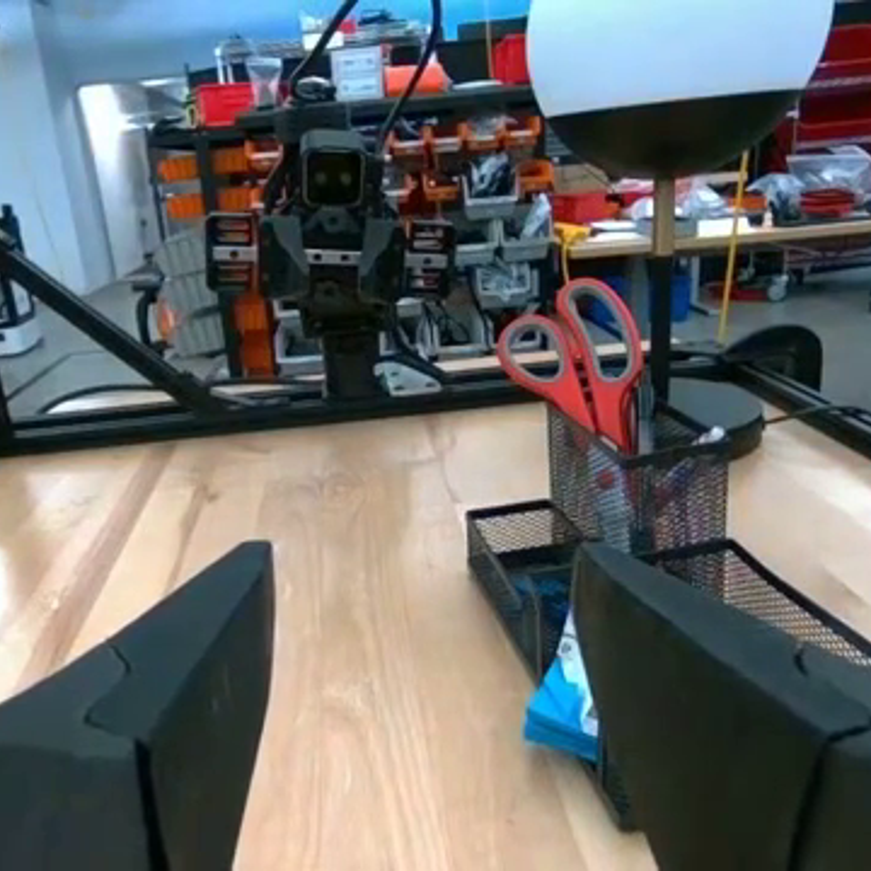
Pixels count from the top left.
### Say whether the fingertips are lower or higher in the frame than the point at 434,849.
higher

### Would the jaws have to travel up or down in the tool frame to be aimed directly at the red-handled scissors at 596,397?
down

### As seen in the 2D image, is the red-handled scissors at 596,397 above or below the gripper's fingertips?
above

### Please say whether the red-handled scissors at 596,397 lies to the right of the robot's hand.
yes

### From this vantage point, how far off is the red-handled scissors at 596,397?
42.7 centimeters

